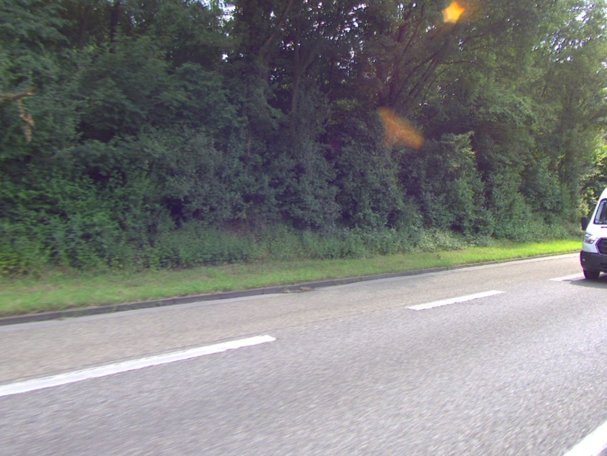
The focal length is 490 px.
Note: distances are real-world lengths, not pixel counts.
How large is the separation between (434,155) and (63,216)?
617 inches

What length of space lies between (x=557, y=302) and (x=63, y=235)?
958 cm

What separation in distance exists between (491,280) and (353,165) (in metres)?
8.17

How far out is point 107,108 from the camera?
11746 millimetres

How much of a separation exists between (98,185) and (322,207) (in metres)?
7.32

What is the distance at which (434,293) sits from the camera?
9662 mm

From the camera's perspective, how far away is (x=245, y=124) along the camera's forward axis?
14.8 metres

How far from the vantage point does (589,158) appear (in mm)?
34123

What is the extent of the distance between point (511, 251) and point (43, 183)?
611 inches

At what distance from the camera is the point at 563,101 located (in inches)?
1198

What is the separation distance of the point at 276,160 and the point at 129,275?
7515 mm

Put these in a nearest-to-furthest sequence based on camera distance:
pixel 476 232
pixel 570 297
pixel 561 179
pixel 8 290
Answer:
1. pixel 8 290
2. pixel 570 297
3. pixel 476 232
4. pixel 561 179

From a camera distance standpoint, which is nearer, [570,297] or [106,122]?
[570,297]

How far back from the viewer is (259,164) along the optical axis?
588 inches

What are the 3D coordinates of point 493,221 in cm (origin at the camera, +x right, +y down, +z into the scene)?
(890, -31, 2325)

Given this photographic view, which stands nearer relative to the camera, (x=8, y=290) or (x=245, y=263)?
(x=8, y=290)

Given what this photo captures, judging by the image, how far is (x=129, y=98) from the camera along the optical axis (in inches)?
503

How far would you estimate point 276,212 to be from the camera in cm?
1631

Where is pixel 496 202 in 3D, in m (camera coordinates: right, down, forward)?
(9.50, -1.23, 24.43)

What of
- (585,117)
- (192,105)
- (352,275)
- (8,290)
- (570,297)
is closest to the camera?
(8,290)

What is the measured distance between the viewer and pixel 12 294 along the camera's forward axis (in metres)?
7.98

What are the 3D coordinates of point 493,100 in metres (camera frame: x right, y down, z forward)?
(9.72, -6.31, 25.28)

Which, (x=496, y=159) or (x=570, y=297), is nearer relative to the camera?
(x=570, y=297)
